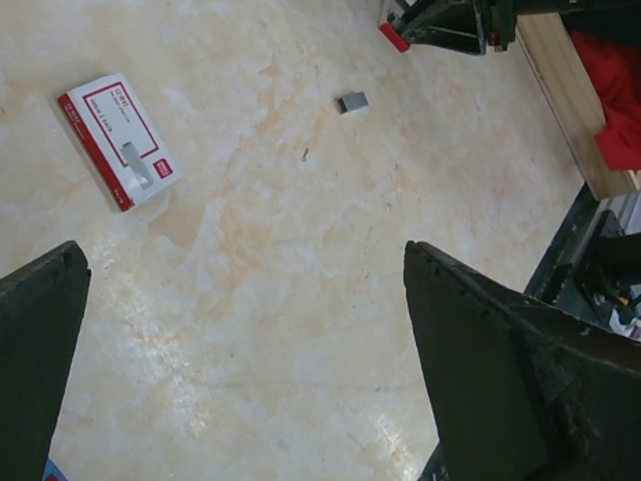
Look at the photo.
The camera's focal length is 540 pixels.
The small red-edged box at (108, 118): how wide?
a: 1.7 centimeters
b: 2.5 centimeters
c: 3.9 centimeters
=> c
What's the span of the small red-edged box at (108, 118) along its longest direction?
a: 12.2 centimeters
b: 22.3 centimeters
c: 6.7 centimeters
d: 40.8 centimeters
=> c
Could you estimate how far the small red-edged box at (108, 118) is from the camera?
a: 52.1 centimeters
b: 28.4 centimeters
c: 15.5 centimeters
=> b
